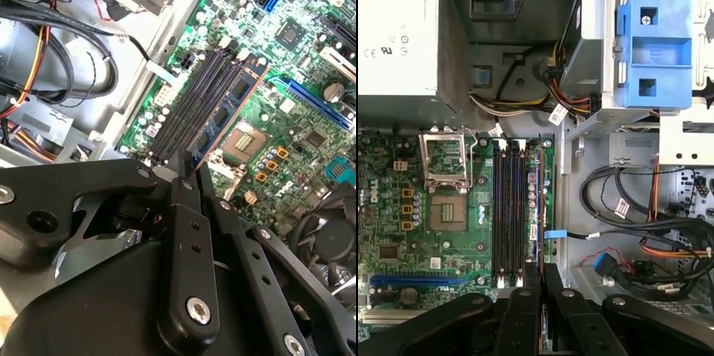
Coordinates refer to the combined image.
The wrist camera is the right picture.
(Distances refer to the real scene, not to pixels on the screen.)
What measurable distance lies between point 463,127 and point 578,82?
0.405 ft

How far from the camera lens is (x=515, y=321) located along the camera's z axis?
0.089 meters

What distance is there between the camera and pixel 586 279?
0.307m

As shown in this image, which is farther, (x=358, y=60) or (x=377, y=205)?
(x=377, y=205)

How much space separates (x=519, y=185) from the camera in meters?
0.324

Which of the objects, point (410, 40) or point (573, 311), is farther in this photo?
point (410, 40)

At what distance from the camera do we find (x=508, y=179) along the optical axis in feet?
1.063

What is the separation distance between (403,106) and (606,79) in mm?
146

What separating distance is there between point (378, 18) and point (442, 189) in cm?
18.4

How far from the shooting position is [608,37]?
0.604 feet

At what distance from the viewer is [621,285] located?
0.907 ft

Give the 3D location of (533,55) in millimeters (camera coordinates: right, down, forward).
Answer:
(-3, -141, 340)

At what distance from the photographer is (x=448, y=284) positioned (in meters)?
0.319

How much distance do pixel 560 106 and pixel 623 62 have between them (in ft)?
0.398

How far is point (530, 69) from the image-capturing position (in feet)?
1.115

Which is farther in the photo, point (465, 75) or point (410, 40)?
point (465, 75)

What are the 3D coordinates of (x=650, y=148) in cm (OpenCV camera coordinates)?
(11.3, -2.9, 29.6)
